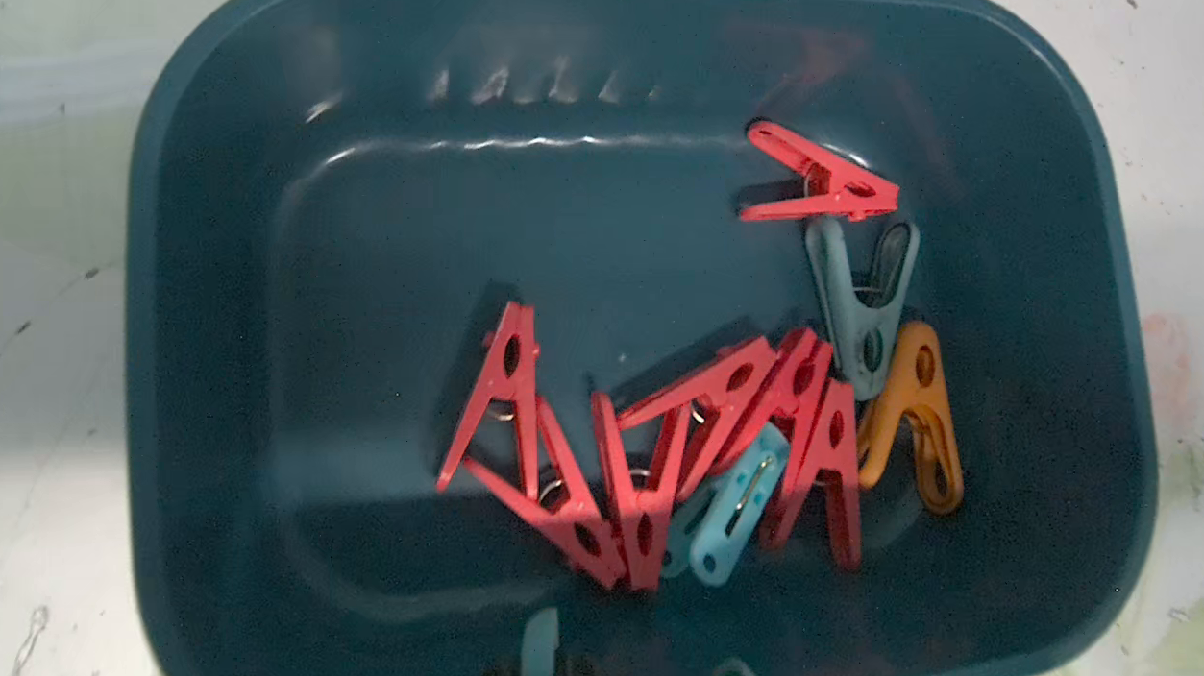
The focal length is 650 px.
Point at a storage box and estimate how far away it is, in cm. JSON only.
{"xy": [153, 325], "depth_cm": 12.7}
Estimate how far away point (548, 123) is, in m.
0.205
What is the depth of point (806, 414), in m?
0.206
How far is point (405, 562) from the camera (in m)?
0.190
